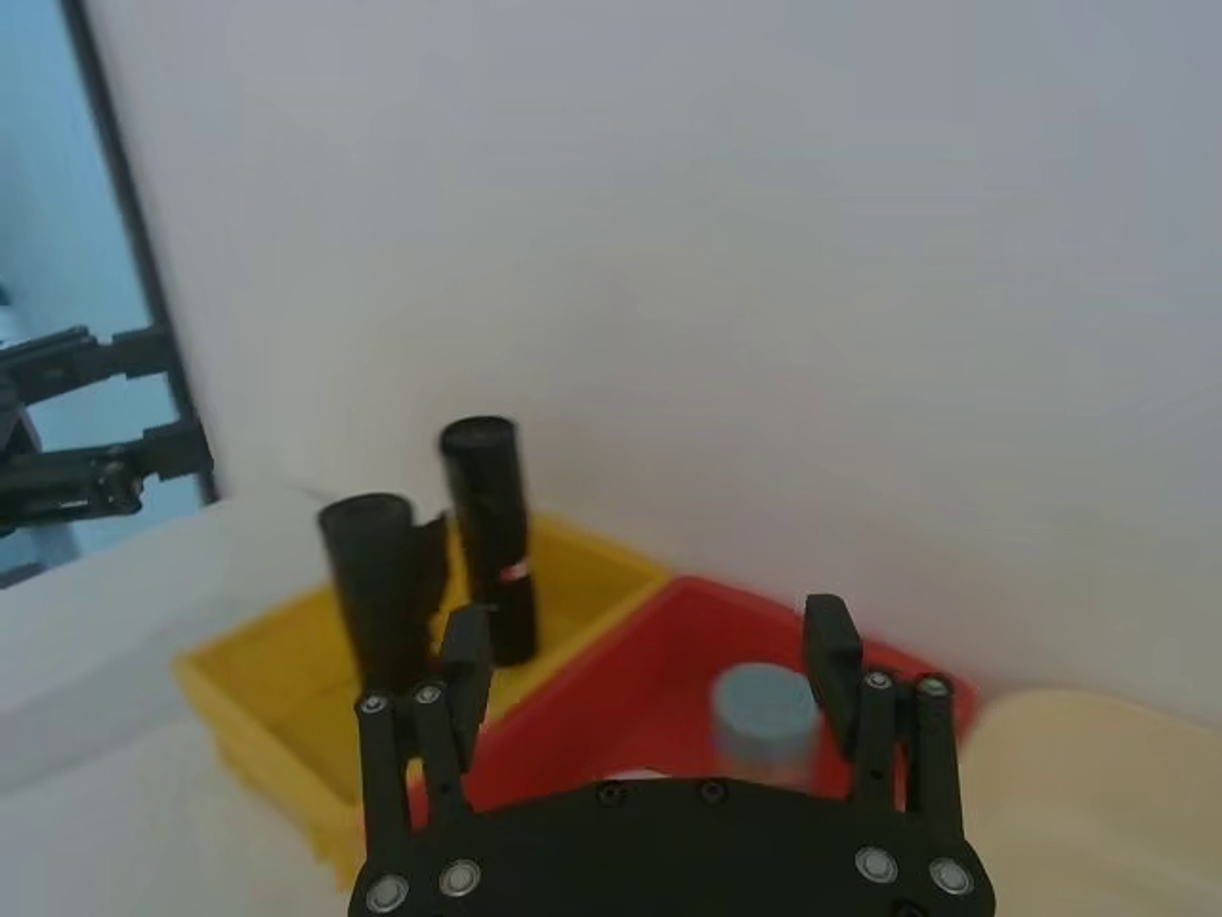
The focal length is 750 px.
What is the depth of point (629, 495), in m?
0.498
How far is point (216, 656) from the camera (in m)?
0.421
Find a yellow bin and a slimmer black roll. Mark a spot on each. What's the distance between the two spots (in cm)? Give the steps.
Yellow bin: at (258, 673), depth ≈ 44.1 cm
Slimmer black roll: at (482, 526), depth ≈ 44.4 cm
Offset in the image plane ≈ 15.9 cm
Depth offset = 44.4 − 44.1 = 0.3 cm
Distance = √(offset in the image plane² + depth offset²) = √(15.9² + 0.3²) = 15.9 cm
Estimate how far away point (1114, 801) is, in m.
0.340
